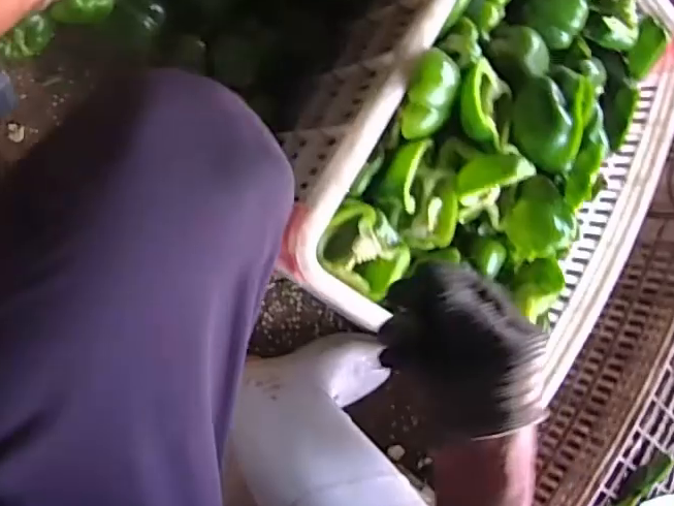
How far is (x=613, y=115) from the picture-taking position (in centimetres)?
69.0

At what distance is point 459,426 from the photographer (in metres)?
0.364

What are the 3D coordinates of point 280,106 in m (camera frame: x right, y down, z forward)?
(-0.063, -0.168, 0.716)

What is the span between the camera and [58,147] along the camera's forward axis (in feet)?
0.790

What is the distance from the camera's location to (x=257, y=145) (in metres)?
0.261

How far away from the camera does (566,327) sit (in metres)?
0.664

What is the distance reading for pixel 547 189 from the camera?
0.600 metres

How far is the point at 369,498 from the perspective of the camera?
560 mm

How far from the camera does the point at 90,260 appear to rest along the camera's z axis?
0.243 metres

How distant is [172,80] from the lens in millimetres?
250
